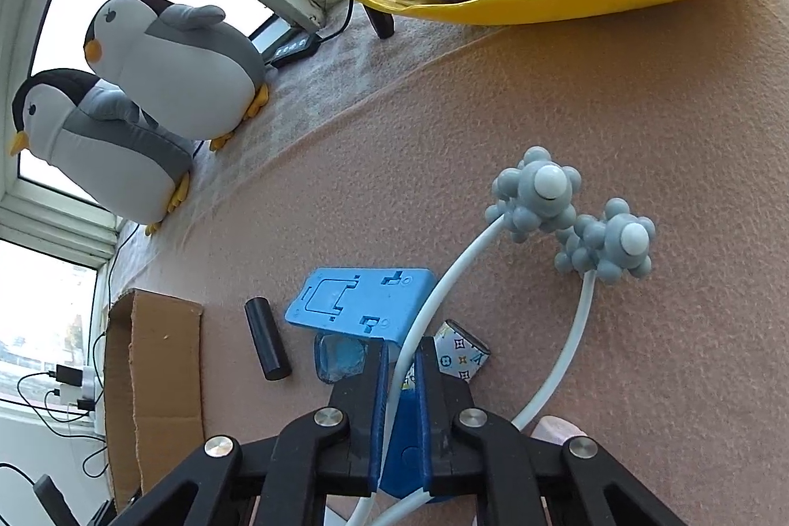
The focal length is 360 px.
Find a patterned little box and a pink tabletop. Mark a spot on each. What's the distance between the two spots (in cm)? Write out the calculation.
Patterned little box: at (459, 352), depth ≈ 13.1 cm
Pink tabletop: at (687, 317), depth ≈ 9.3 cm
Gap in the image plane ≈ 7.9 cm
Depth gap = 13.1 − 9.3 = 3.8 cm
Total distance = √(gap in the image plane² + depth gap²) = √(7.9² + 3.8²) = 8.8 cm
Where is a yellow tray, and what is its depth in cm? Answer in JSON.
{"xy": [572, 0], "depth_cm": 9.9}
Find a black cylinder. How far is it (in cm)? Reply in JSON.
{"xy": [267, 340], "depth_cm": 19.4}
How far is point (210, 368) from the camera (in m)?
0.250
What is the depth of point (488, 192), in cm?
15.1
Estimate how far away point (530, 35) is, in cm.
15.7
